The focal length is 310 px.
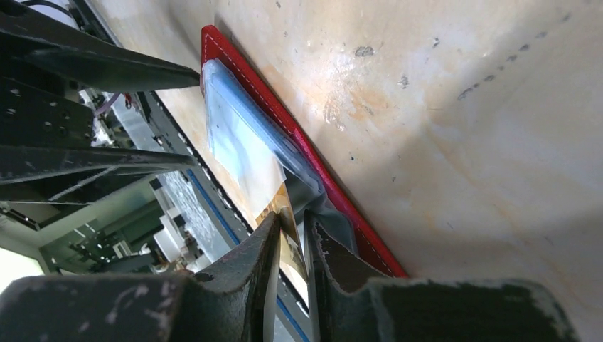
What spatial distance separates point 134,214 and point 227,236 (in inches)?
230.24

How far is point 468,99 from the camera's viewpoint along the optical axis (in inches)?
2.42

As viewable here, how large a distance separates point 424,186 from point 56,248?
623.9 centimetres

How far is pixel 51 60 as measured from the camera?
0.480ft

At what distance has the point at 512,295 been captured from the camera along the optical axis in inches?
1.28

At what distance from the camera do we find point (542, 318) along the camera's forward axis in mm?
31

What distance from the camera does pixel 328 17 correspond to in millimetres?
80

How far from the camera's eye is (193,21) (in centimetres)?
14.7

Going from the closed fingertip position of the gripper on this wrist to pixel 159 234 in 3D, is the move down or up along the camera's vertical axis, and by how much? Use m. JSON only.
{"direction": "down", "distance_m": 0.183}

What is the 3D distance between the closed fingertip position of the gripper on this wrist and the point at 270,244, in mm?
51

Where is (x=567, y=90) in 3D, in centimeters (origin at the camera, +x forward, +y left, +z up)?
(4.8, -4.2, 1.3)

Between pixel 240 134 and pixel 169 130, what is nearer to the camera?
pixel 240 134

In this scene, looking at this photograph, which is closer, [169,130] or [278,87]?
[278,87]

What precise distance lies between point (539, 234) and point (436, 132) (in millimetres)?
30

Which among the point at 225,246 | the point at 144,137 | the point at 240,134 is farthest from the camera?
the point at 144,137

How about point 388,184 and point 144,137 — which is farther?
point 144,137

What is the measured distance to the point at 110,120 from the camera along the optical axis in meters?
2.833

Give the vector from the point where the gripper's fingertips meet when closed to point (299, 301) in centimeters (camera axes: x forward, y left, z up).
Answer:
(12.1, -0.2, -9.2)

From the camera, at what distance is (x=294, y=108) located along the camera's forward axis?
0.116 meters

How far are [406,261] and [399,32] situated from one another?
76 mm

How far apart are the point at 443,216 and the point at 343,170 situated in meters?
0.038

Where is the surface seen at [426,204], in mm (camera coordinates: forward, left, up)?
(86, -35, -9)

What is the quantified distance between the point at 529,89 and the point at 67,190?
0.200 m

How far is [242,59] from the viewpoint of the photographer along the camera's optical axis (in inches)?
4.86

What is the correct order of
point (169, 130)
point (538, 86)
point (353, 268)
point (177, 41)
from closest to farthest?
point (538, 86), point (353, 268), point (177, 41), point (169, 130)

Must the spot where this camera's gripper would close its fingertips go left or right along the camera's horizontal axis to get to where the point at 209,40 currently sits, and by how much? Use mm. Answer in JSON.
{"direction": "left", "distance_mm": 35}

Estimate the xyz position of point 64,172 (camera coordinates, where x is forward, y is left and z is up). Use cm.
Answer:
(13.5, 10.6, 0.0)
